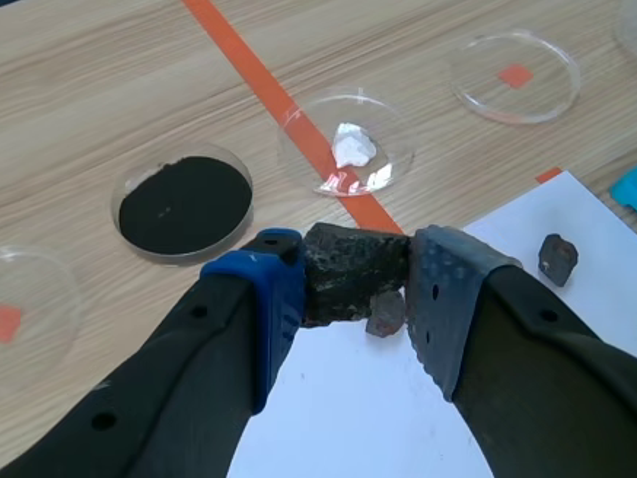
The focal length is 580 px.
From the camera's point of view, is the spot at <612, 228> or the dark mineral @ <346, 274> farther away?
Answer:
spot at <612, 228>
Is the spot at <156, 225> in front of the white paper @ <416, 449>, as seen from the camera? (Y/N)
Answer:
N
Would you say the spot at <548, 102> sits under 60 centimeters away from the camera? (Y/N)
Answer:
Y
Give me the range from the camera to the spot at <417, 287>. I need it in cm.
Answer:
14.3
How far apart are the white paper @ <416, 449> and the spot at <507, 59> in real space, point to point? I need it in cm.
Answer:
30.4
The spot at <507, 59> vs the spot at <575, 474>, which is nearer the lens?
Answer:
spot at <575, 474>
Range to the spot at <542, 111>? I need it in cm.
Answer:
40.9
